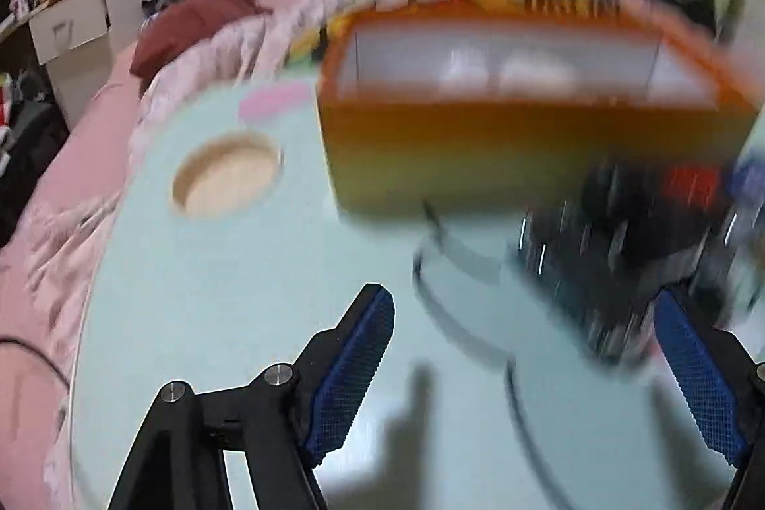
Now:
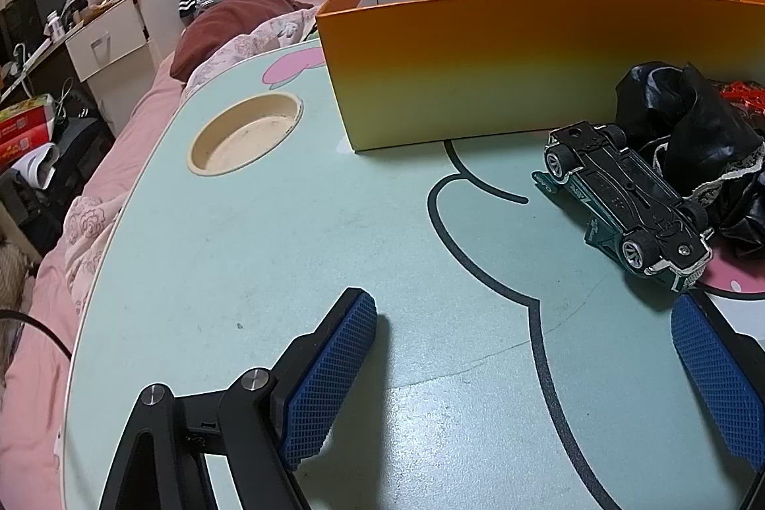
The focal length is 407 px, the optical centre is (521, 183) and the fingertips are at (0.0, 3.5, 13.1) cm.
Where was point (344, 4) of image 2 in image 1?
[334, 77]
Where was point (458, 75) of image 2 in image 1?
[444, 160]
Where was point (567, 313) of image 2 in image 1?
[538, 367]
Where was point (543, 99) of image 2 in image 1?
[516, 176]
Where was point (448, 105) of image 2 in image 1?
[431, 178]
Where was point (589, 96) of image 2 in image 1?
[556, 178]
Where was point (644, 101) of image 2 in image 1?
[606, 204]
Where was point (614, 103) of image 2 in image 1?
[579, 187]
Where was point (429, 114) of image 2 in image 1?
[413, 184]
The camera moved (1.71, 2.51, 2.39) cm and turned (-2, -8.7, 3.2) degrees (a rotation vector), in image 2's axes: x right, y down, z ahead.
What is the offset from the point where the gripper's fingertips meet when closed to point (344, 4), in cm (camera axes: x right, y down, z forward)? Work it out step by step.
Match in image 1: (334, 77)
Lens distortion: too large to triangulate
Depth by eye ~ 16.5 cm
Right of the camera ~ -8.3 cm
Down from the camera ~ -8.4 cm
From the fingertips = (right, down, depth) - fingertips = (-8.3, -8.4, 16.5) - (0.0, 3.5, 13.1) = (-8.3, -11.9, 3.4) cm
Would closing now pinch that exact spot? no
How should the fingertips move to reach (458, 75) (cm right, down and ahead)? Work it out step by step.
Match in image 1: (444, 160)
Lens distortion: small
With the camera's turn undone = (444, 160) rotated by (2, 8.7, -3.2) degrees = (505, 149)
Disparity in y = 149 - 75 = 74 px
Pixels from centre = 149 - 183 = -34 px
Depth = (focal length * move down - pixels from centre * move ahead) / disparity = (407 * 2.51 - (-34) * 2.39) / 74 = (1021.57 - (-81.26)) / 74 = 1102.83 / 74 = 14.9 cm
Right of the camera ~ -2.4 cm
Down from the camera ~ -4.1 cm
From the fingertips = (right, down, depth) - fingertips = (-2.4, -4.1, 14.9) - (0.0, 3.5, 13.1) = (-2.4, -7.6, 1.8) cm
Would closing now pinch that exact spot? no
